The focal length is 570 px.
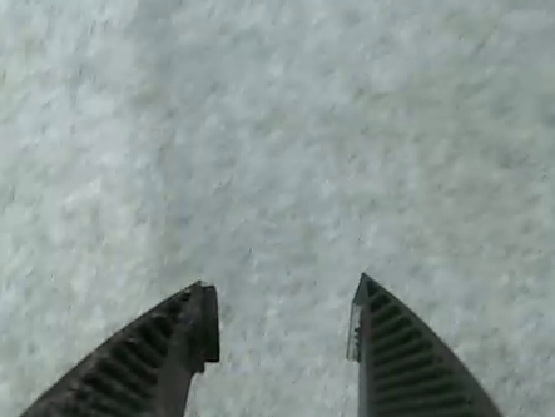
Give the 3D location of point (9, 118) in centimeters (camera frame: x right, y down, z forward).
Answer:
(-12.1, -4.1, 25.3)

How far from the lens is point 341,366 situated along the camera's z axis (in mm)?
254

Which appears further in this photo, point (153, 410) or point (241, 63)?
point (241, 63)

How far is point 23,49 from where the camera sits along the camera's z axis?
25.5cm

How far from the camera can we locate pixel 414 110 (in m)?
0.262

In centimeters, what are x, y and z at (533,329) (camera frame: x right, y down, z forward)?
(11.4, 5.4, 26.0)

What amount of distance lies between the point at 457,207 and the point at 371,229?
40mm

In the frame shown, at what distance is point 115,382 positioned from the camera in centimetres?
9.8

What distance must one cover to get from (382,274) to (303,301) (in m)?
0.037

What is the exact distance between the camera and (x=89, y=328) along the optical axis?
24.9cm

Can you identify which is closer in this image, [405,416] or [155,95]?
[405,416]

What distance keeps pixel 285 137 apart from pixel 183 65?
0.185ft

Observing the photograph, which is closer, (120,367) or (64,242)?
(120,367)

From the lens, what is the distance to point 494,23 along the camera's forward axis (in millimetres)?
265

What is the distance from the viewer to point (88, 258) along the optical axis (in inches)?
9.88

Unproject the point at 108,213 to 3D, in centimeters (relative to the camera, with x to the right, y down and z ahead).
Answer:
(-7.6, 0.2, 25.3)

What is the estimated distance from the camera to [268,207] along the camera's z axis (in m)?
0.257

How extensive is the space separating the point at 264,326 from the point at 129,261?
0.221 feet

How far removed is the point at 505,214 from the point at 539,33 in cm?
8.4

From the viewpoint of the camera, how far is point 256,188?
0.843 feet

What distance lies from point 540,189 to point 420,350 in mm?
181
